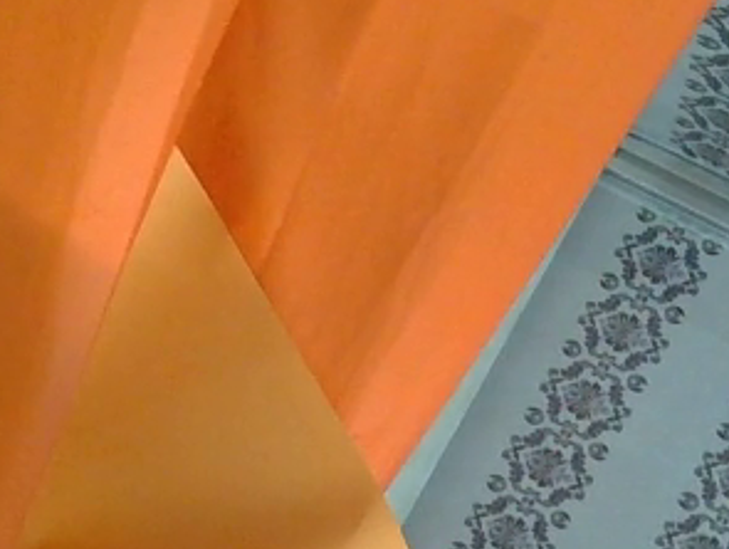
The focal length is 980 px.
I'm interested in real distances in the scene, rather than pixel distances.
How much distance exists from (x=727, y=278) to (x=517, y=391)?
0.597 feet

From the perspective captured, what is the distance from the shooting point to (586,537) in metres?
0.71

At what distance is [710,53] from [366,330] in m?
0.51

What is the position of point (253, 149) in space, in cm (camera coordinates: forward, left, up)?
(11.8, 1.3, 1.4)

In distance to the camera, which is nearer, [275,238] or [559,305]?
[275,238]

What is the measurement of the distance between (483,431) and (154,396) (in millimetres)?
645

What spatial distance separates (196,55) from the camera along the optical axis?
8.6 cm

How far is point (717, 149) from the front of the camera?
68.2cm

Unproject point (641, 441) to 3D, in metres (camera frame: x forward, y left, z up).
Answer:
(0.719, -0.211, -0.126)

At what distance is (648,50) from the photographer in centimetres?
14.6

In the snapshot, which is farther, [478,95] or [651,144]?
[651,144]

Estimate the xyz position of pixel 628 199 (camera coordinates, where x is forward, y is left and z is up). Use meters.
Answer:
(0.759, -0.207, 0.058)

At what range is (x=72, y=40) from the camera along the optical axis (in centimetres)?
8.1

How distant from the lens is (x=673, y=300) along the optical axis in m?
0.74

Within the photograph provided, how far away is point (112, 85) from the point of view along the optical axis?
8.2 centimetres

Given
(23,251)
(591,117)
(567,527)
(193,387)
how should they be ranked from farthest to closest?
(567,527) → (591,117) → (193,387) → (23,251)

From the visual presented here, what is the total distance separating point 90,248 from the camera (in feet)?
0.28

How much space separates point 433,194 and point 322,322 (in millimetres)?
22

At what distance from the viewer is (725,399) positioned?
713 mm

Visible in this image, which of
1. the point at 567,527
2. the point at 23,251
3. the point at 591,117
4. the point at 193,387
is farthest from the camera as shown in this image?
the point at 567,527

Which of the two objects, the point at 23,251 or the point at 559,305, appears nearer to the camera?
the point at 23,251

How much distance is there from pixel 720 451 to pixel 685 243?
0.529 ft

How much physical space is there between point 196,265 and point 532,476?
64.8cm
